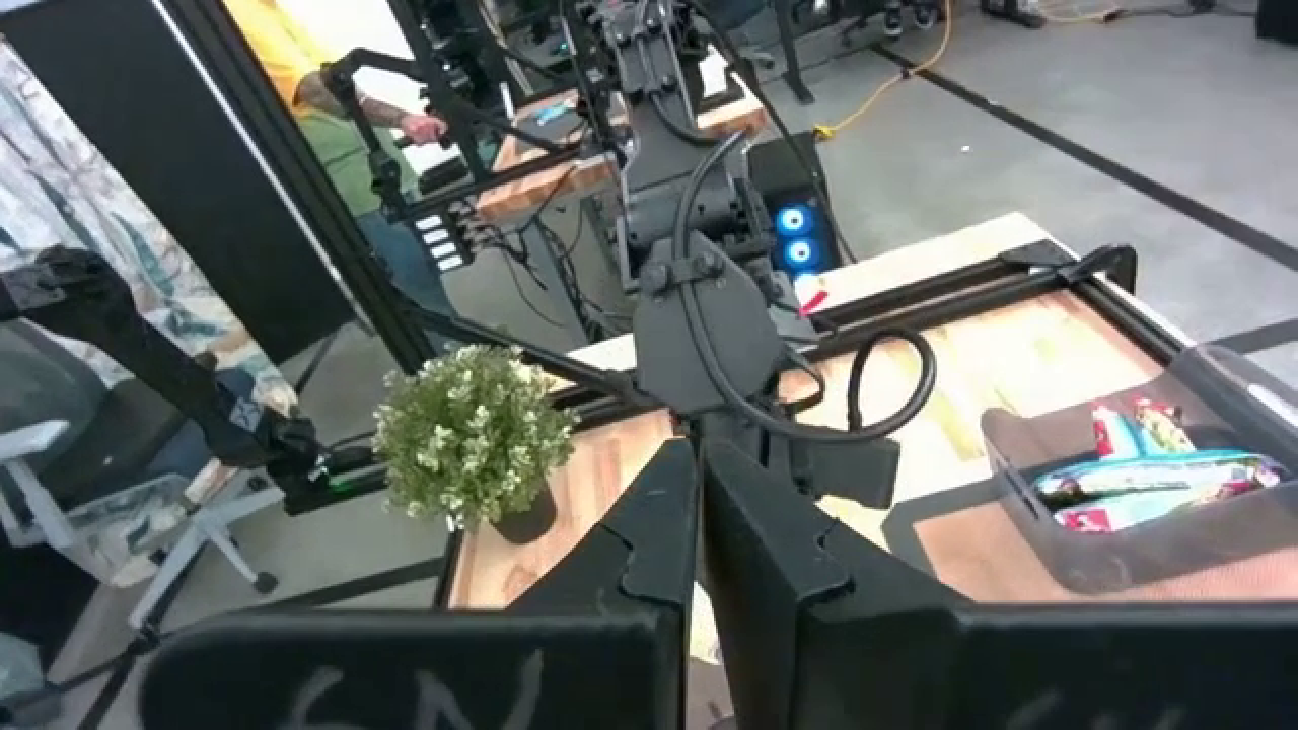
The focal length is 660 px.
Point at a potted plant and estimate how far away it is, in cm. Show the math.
Position in the image: (475, 434)
Endpoints: (378, 413), (565, 459)
Span in the image = √((565 - 378)² + (459 - 413)²) = 193 px
Actual span ≈ 17.8 cm
Distance from the camera = focal length × actual span / span in the image = 660 × 17.8 / 193 = 60.9 cm
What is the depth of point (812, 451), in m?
0.343
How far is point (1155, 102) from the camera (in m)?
2.676
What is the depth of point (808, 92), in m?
4.198
